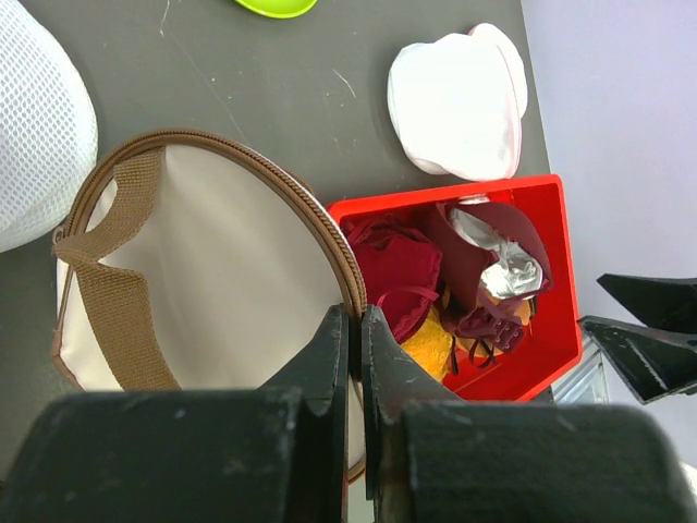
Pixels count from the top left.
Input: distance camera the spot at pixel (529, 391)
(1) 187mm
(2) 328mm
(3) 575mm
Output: 3
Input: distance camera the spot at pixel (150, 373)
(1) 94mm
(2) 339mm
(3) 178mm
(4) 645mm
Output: 3
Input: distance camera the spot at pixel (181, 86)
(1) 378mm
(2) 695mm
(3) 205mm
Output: 1
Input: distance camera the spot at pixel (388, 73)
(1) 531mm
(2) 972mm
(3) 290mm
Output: 1
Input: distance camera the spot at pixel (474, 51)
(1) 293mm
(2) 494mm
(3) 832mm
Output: 2
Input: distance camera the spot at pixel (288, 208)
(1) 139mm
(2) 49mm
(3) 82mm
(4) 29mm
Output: 1
